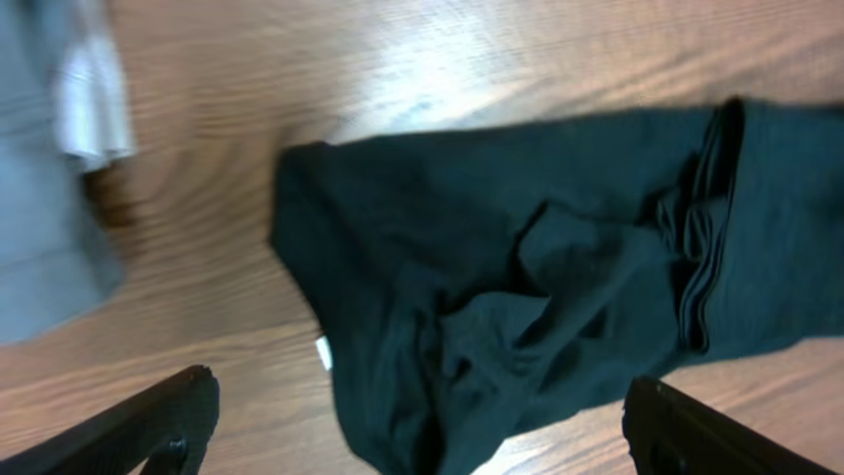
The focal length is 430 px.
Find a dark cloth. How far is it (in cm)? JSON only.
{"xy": [532, 263], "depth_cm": 28.6}
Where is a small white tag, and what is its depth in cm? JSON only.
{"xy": [323, 348], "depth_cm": 29.8}
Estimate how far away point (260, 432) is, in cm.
30.7
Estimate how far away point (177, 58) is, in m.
0.238
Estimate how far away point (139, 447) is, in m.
0.069
